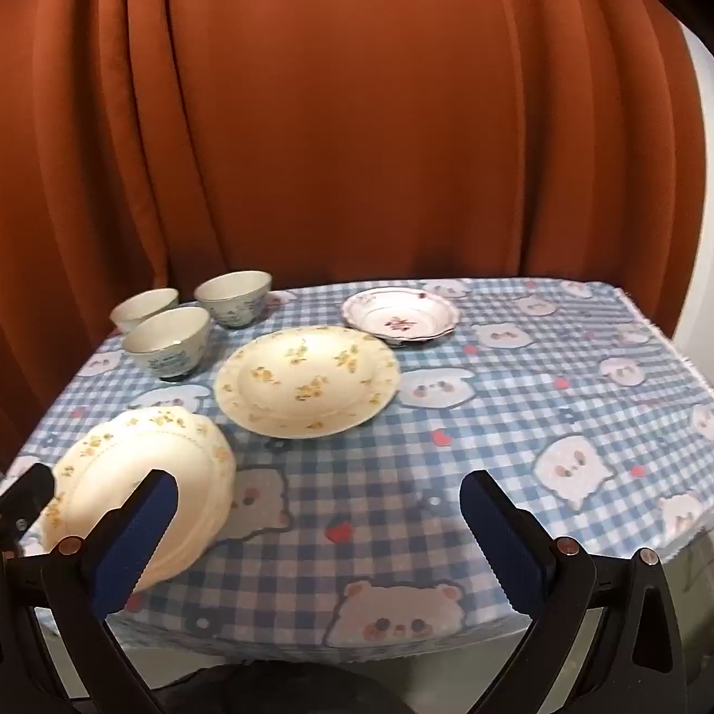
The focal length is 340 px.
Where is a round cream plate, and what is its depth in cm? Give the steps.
Position in the image: (301, 383)
Edges: (214, 391), (399, 373)
Size in the image = √((399 − 214)² + (391 − 373)²) = 186 px
Actual size ≈ 20.1 cm
Distance from the camera = focal length × actual size ÷ size in the image = 340 × 20.1 ÷ 186 = 36.7 cm
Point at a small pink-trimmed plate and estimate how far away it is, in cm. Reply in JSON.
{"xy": [399, 316], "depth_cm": 52.0}
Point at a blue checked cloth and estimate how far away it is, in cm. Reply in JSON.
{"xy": [347, 551], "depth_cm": 23.8}
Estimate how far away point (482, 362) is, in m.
0.417
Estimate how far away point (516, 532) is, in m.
0.073
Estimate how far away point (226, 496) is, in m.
0.246
